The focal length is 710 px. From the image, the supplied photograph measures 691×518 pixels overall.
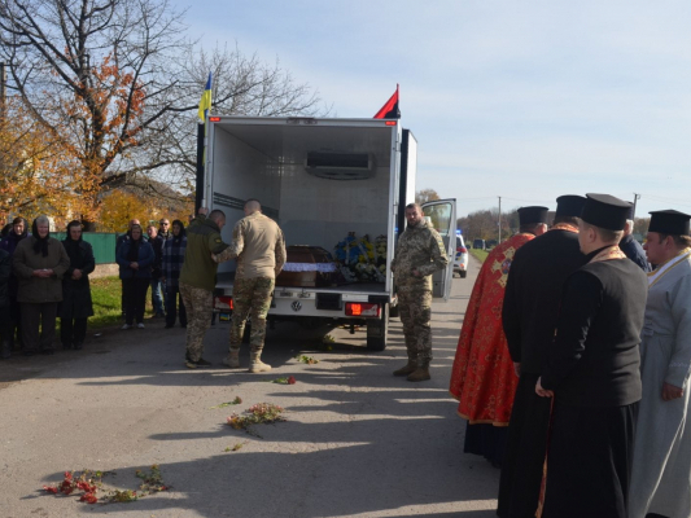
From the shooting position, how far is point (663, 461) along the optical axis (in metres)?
4.10

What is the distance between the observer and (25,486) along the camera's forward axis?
4.76 m

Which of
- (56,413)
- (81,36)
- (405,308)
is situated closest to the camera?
(56,413)

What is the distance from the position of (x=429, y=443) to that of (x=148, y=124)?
19.8 metres

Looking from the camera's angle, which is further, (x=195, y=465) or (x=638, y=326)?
(x=195, y=465)

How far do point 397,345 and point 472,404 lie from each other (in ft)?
19.7

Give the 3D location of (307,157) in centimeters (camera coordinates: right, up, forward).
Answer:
(-64, 172, 1197)

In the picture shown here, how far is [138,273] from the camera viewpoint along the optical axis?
11669 mm

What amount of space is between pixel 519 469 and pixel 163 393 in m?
4.62

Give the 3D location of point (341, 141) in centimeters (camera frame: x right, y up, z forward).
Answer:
(-6, 177, 1065)

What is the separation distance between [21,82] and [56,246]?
15.3 metres

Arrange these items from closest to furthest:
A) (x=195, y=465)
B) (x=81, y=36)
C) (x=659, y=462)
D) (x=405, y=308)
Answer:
(x=659, y=462) → (x=195, y=465) → (x=405, y=308) → (x=81, y=36)

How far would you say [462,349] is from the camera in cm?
556

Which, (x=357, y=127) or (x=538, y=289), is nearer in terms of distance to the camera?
(x=538, y=289)

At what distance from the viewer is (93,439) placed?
5.79 meters

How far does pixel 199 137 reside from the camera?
9.58 metres

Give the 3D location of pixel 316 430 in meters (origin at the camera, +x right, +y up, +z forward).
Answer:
(-0.25, -1.53, 6.29)

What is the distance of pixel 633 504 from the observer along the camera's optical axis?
411cm

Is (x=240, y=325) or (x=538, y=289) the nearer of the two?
(x=538, y=289)

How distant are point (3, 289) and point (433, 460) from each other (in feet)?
20.3

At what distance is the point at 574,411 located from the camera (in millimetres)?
3526

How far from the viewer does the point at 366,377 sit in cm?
863

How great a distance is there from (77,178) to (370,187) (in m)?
11.2
